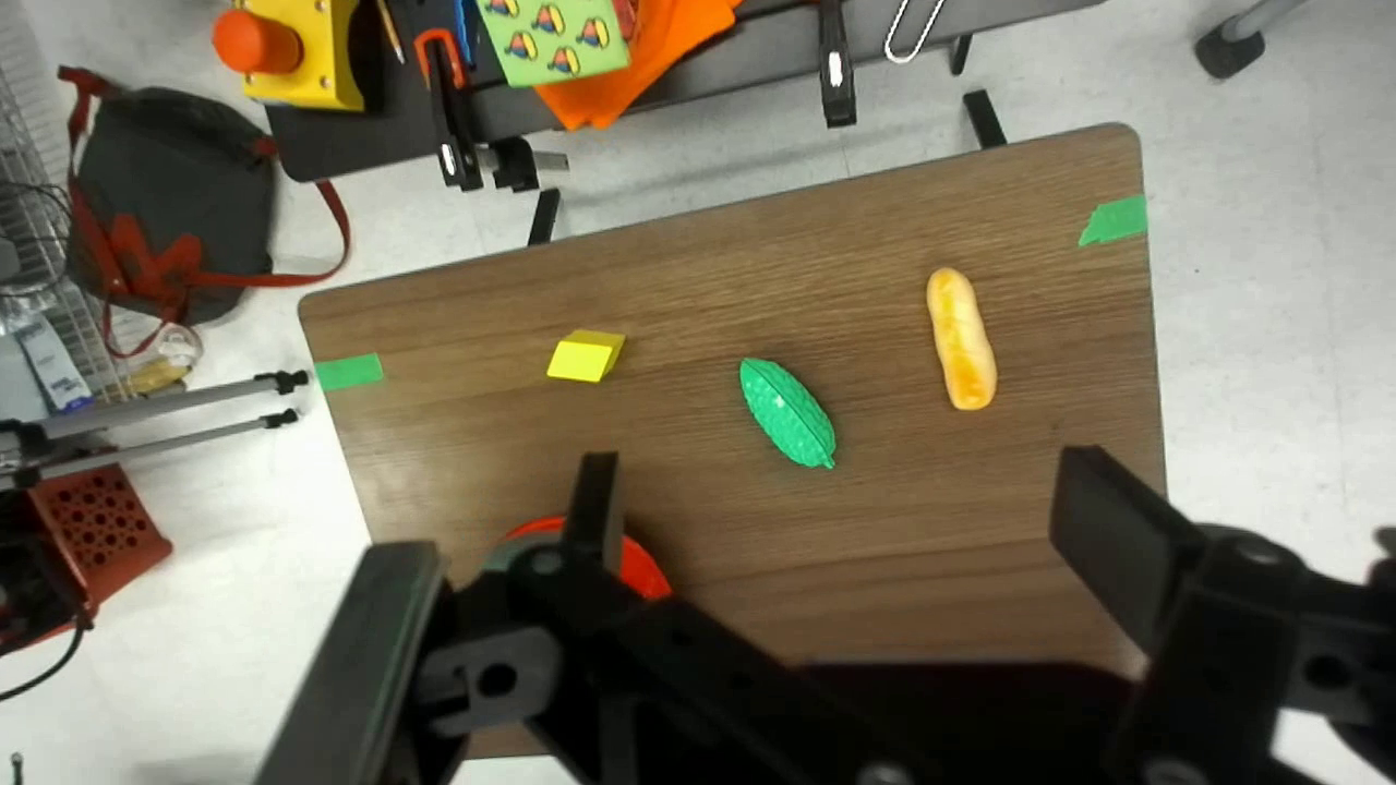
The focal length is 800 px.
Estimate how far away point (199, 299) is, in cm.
148.6
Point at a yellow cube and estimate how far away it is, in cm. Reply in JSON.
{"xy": [589, 350], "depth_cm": 59.1}
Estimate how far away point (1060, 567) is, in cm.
59.6
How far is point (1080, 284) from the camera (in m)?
0.537
